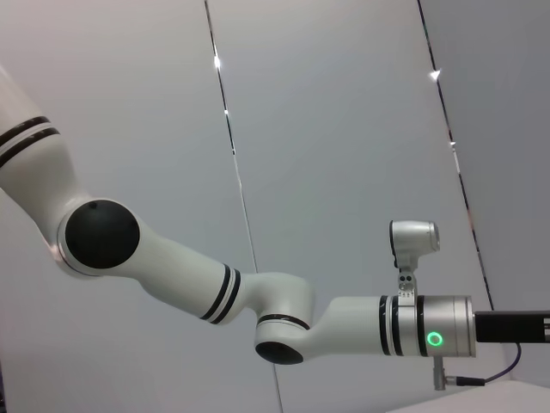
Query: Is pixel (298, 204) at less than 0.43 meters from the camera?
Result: No
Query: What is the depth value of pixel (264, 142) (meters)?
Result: 0.924 meters
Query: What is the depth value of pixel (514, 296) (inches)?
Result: 34.9 inches
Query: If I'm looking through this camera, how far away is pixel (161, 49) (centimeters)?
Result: 91.7 centimeters
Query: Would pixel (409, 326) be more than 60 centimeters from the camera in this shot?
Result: No
